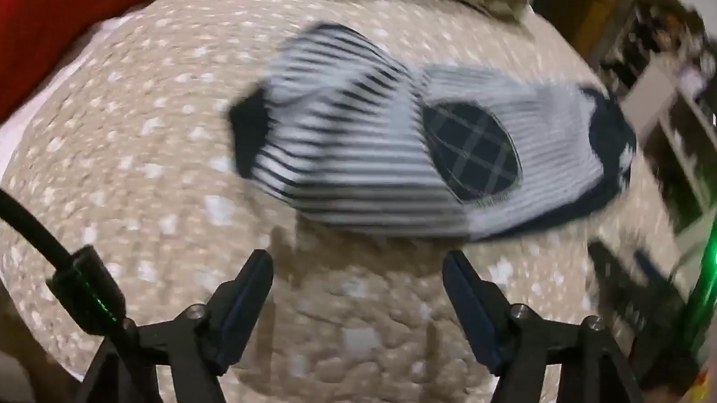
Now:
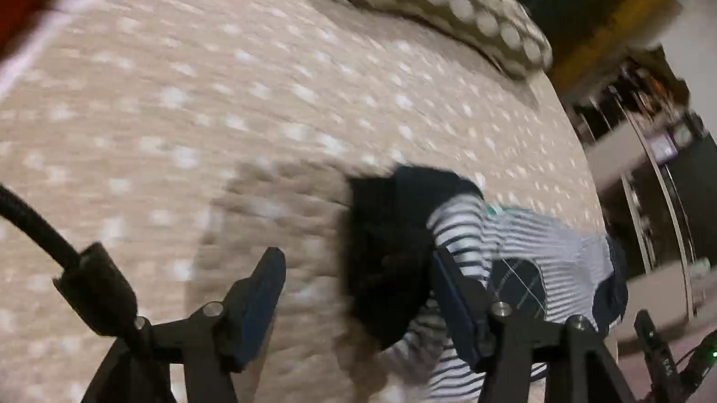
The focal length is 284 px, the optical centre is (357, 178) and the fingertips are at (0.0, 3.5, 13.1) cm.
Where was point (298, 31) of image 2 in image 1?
[291, 6]
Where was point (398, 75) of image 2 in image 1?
[376, 19]
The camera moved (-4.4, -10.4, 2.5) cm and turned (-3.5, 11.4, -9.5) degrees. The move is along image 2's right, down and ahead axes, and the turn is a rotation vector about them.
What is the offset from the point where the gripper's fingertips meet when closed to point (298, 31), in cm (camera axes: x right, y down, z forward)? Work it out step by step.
Same point in image 1: (291, 6)
Lens distortion: too large to triangulate
Depth by eye ≈ 24.2 cm
Right of the camera ≈ -5.7 cm
Down from the camera ≈ -14.1 cm
From the fingertips = (right, down, depth) - fingertips = (-5.7, -14.1, 24.2) - (0.0, 3.5, 13.1) = (-5.7, -17.6, 11.1) cm
Would the fingertips close on that exact spot? no
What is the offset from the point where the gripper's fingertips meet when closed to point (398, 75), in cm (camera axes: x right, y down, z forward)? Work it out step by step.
Same point in image 1: (376, 19)
Lens distortion: too large to triangulate
Depth by eye ≈ 26.8 cm
Right of the camera ≈ 4.1 cm
Down from the camera ≈ -10.3 cm
From the fingertips = (right, down, depth) - fingertips = (4.1, -10.3, 26.8) - (0.0, 3.5, 13.1) = (4.1, -13.8, 13.7) cm
Would the fingertips close on that exact spot? no
